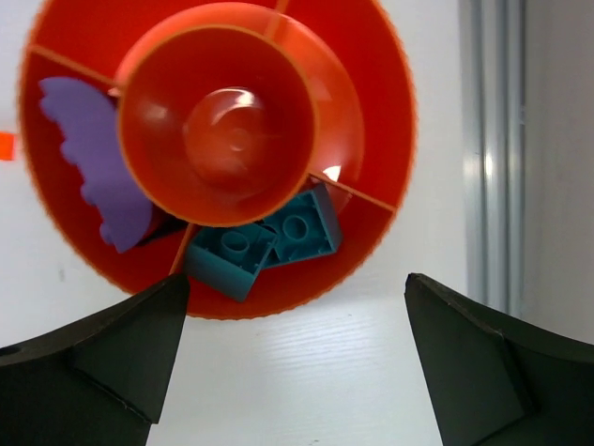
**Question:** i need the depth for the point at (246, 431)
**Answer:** 0.263 m

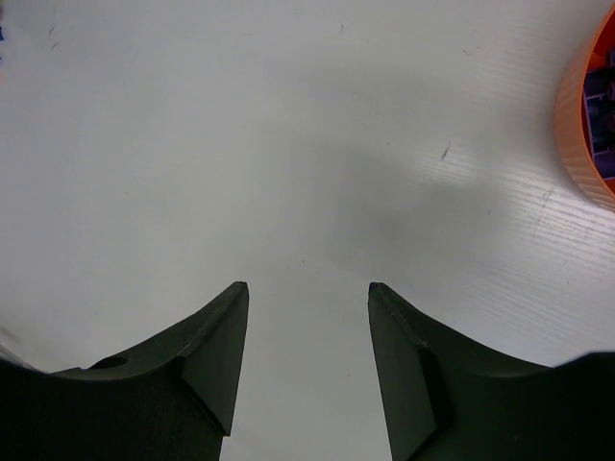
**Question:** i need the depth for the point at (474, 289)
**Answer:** 0.302 m

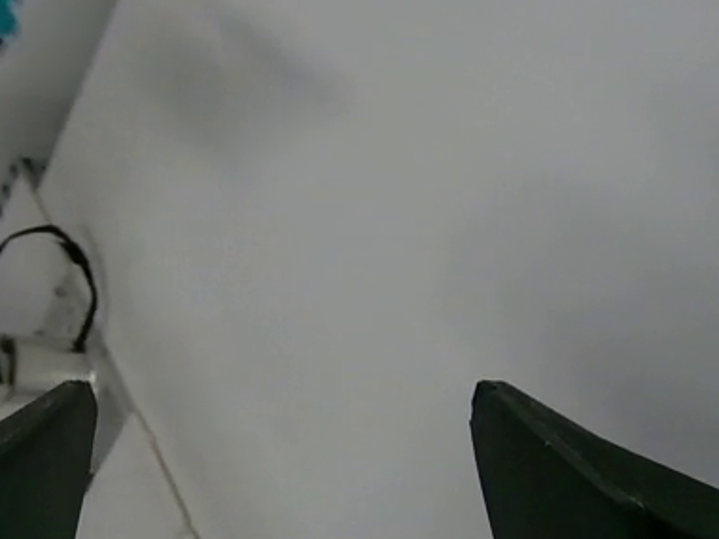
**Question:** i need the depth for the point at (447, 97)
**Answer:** 0.454 m

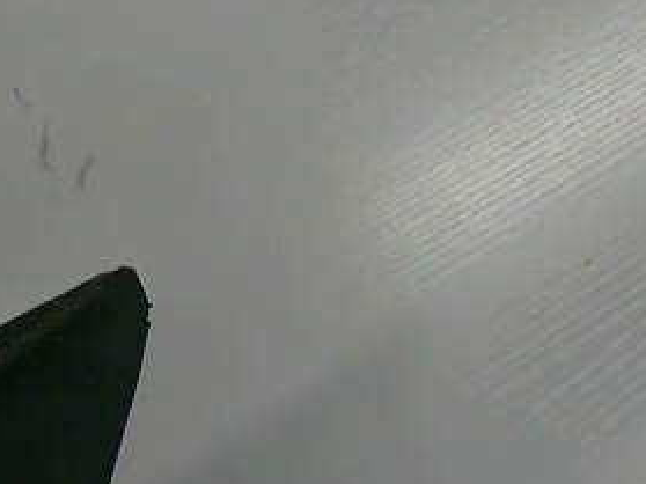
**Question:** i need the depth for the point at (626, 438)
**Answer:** 0.346 m

